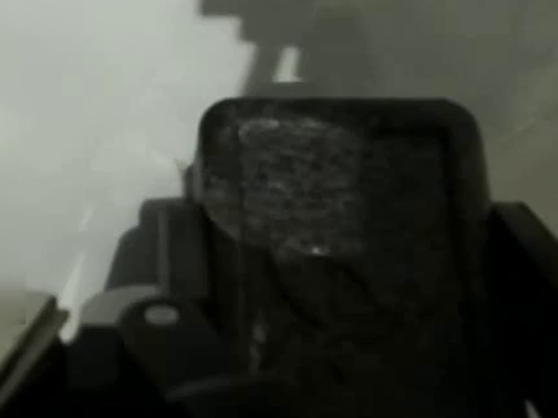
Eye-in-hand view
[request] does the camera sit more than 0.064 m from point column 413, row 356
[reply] yep
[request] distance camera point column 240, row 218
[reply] about 0.156 m
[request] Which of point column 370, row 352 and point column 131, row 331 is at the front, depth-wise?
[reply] point column 131, row 331
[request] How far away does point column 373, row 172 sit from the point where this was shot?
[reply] about 0.162 m
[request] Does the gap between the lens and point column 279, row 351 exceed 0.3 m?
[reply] nope
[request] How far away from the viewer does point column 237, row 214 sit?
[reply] about 0.156 m
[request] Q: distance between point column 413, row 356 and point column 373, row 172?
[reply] about 0.031 m
